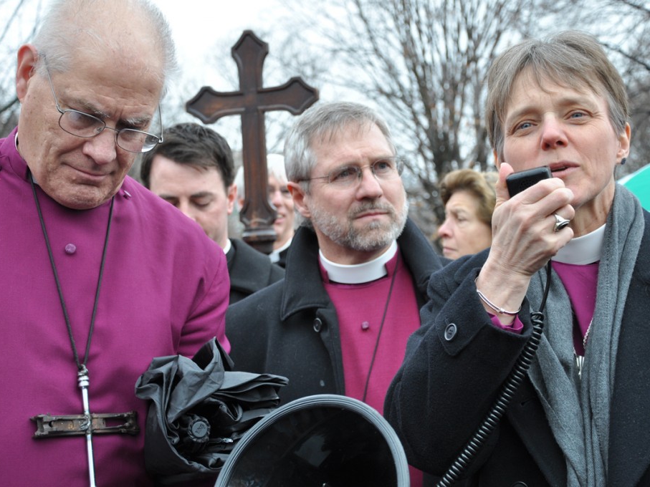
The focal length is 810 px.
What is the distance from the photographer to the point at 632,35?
11.6m

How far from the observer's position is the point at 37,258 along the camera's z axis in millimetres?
2510

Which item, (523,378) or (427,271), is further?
(427,271)

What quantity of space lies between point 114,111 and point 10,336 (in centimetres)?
74

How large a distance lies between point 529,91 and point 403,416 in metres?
1.06

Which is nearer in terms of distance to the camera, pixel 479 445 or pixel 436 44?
pixel 479 445

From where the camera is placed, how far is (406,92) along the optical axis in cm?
1830

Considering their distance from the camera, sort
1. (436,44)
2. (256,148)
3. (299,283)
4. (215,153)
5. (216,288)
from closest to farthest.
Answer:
(216,288), (299,283), (215,153), (256,148), (436,44)

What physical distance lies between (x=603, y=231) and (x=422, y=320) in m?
0.65

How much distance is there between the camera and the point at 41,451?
232 centimetres

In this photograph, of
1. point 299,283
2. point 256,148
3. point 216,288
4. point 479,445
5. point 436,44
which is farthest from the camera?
point 436,44

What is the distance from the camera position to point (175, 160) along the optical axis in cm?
464

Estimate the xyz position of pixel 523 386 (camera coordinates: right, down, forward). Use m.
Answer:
(0.58, 0.42, 2.34)

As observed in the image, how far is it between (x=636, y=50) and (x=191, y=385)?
1168 centimetres

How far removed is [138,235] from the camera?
2771mm

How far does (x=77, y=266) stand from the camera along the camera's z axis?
8.48ft

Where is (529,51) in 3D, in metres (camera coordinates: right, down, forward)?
(0.65, -0.61, 2.55)

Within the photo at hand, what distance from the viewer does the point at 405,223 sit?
3719 millimetres

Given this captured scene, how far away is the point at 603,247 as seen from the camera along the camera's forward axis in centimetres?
244

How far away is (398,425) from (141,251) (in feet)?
3.43

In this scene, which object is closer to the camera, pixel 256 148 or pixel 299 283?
pixel 299 283

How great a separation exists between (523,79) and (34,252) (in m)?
1.61

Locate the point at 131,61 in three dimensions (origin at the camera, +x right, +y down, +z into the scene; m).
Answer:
(-0.60, -0.56, 2.49)
